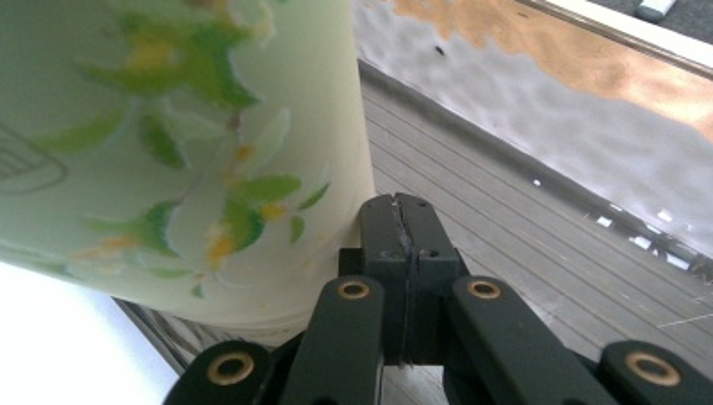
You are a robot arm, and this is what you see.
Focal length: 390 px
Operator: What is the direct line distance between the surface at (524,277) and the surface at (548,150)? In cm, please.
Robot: about 6cm
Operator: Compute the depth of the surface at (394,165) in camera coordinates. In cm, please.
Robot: about 19cm
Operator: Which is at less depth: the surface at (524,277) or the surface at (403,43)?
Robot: the surface at (524,277)
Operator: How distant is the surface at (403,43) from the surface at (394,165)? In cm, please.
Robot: about 6cm
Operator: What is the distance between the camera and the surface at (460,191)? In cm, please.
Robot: about 18cm
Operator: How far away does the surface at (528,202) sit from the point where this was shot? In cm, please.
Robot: about 18cm
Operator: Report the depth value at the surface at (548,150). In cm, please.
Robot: about 18cm
